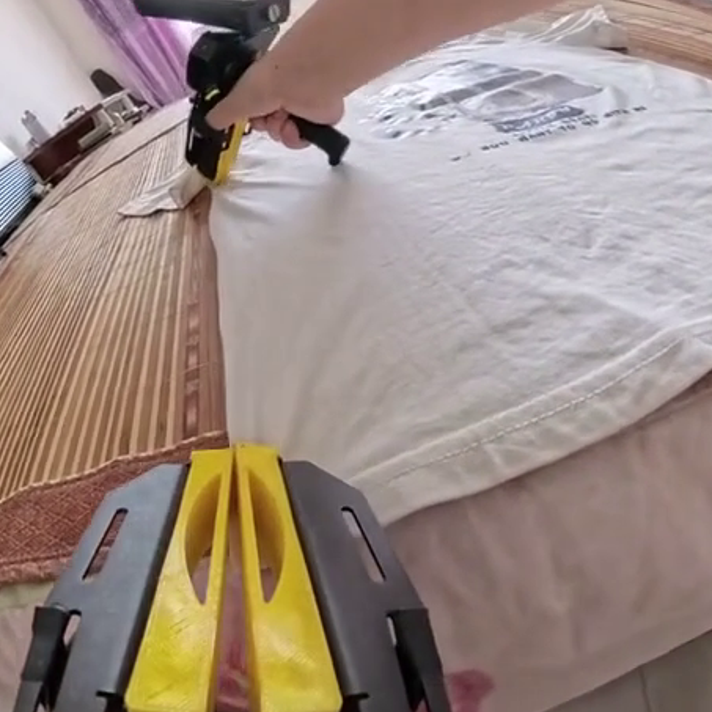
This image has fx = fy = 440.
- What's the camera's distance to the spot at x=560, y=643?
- approximately 16.8cm
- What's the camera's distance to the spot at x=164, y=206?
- approximately 57.8cm
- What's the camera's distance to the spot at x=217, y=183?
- approximately 53.4cm
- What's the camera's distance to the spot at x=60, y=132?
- approximately 189.2cm
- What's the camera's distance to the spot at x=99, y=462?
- approximately 23.7cm
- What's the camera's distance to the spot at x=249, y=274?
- approximately 33.7cm
